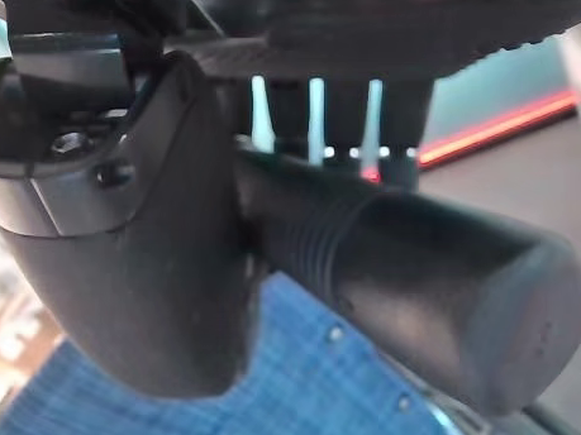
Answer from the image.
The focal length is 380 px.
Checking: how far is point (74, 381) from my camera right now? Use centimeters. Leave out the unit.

14.1

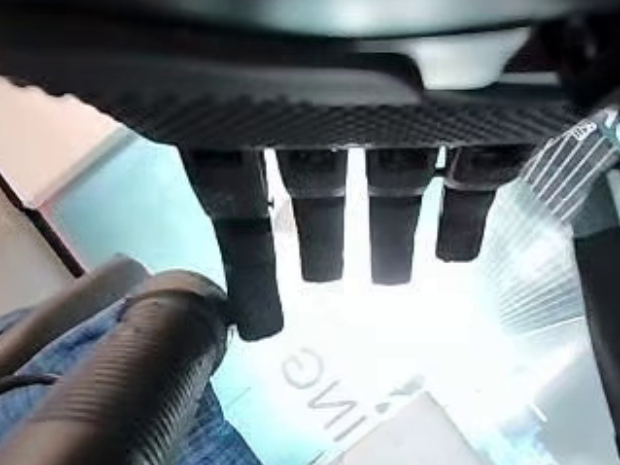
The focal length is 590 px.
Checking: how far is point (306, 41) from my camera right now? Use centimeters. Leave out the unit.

6.4

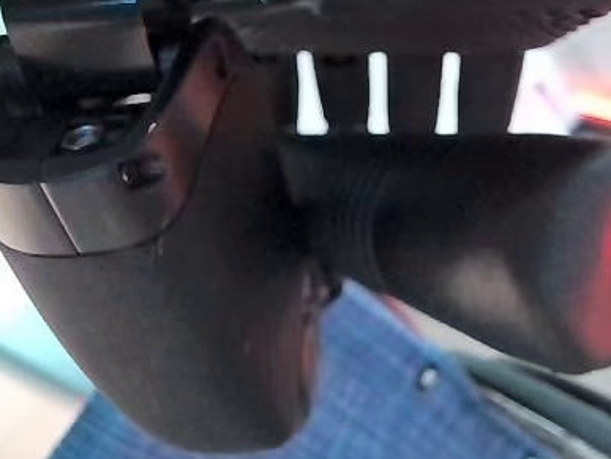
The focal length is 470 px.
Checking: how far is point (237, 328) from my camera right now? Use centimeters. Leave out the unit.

7.5

